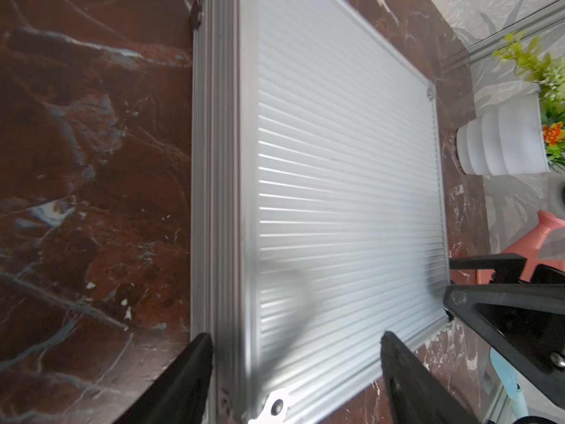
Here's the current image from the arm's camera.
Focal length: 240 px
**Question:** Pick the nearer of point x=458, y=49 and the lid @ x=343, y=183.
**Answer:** the lid @ x=343, y=183

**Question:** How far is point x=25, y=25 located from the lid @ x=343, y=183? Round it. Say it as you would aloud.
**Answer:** fifteen centimetres

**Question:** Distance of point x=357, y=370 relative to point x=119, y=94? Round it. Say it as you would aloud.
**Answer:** eighteen centimetres

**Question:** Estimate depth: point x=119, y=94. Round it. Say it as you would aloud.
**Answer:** twelve centimetres

